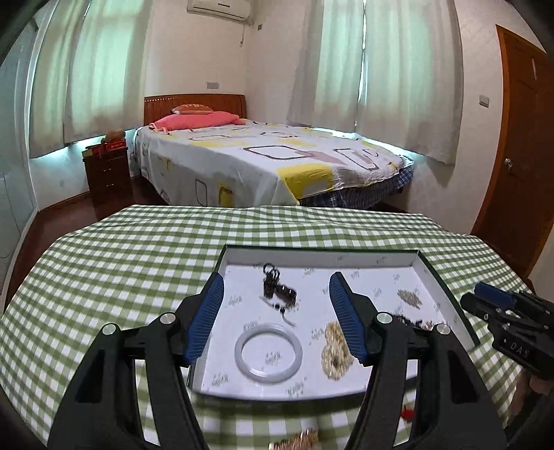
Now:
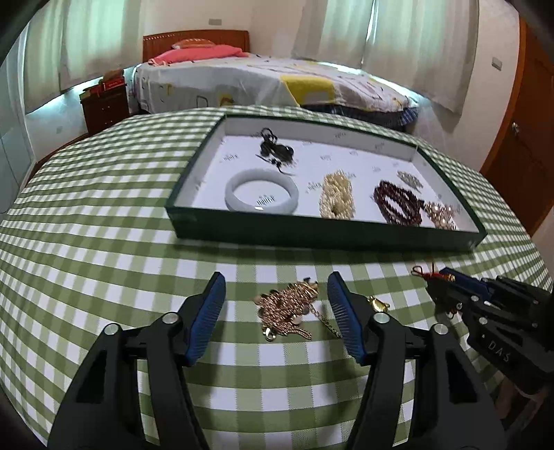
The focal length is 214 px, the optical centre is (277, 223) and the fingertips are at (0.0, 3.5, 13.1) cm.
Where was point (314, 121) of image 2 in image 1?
[315, 249]
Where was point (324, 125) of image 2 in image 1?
[327, 251]
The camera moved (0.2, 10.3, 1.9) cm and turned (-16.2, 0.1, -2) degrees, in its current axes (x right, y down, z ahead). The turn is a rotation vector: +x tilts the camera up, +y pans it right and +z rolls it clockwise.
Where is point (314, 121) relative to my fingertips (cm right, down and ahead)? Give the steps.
In image 1: (315, 249)
Lens distortion: too large to triangulate
Estimated depth ~ 29.0 cm
Right of the camera ~ 5.5 cm
Down from the camera ~ -15.3 cm
Offset = (right, down, depth) - fingertips = (5.5, -15.3, 29.0) - (0.0, 3.5, 13.1) = (5.5, -18.8, 15.9) cm
Between the fingers? no
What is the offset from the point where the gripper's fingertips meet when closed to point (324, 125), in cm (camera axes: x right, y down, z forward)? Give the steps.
In image 1: (327, 251)
Lens distortion: too large to triangulate
Estimated depth ~ 29.4 cm
Right of the camera ~ 7.2 cm
Down from the camera ~ -14.8 cm
Offset = (right, down, depth) - fingertips = (7.2, -14.8, 29.4) - (0.0, 3.5, 13.1) = (7.2, -18.3, 16.3) cm
Between the fingers? no
